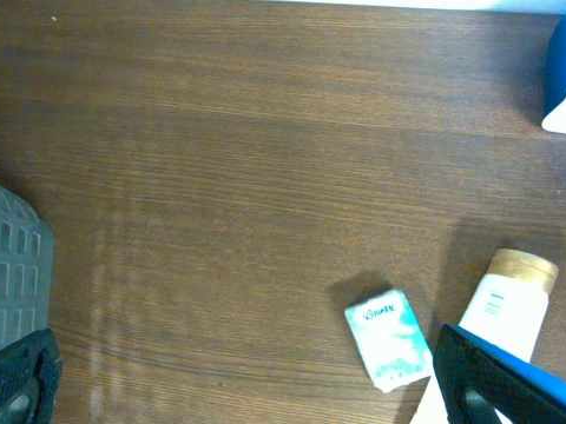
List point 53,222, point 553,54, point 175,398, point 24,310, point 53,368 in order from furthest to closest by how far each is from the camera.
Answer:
point 553,54, point 53,222, point 175,398, point 24,310, point 53,368

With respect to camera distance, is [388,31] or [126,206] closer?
[126,206]

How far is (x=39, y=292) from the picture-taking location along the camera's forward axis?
0.35 meters

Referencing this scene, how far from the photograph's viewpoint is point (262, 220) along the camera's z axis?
393mm

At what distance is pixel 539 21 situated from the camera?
442 millimetres

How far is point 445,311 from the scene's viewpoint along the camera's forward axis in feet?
1.23

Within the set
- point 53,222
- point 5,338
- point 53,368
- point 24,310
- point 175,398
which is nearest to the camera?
point 53,368

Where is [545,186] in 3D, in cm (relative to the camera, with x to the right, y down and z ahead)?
(26.0, -2.5, 40.2)

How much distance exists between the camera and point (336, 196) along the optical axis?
1.310 ft

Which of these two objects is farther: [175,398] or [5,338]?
[175,398]

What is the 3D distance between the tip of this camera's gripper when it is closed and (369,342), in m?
0.28

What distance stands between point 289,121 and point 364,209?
123mm

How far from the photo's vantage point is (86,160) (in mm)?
407

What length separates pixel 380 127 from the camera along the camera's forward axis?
41.6 centimetres

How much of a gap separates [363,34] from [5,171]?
1.421ft

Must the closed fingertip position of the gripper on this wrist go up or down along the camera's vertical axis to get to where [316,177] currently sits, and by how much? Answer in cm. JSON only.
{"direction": "up", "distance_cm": 7.0}

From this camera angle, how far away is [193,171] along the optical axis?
1.327 ft

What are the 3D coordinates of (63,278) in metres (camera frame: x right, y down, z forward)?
(-0.229, 0.069, 0.378)

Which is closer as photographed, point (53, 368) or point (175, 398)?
point (53, 368)

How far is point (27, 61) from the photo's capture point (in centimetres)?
43.4

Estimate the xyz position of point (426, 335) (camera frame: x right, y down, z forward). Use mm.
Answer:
(134, 116, 371)

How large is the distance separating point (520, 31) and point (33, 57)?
0.56 metres

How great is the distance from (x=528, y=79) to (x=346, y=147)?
8.22 inches

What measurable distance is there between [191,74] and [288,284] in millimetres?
258

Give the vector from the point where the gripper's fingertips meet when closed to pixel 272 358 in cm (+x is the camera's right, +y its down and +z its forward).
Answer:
(-0.1, 10.6, 26.9)

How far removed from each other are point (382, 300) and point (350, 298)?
3.5 cm

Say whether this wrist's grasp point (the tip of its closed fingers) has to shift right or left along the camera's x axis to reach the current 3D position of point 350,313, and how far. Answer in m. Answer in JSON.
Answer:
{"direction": "right", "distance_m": 0.070}
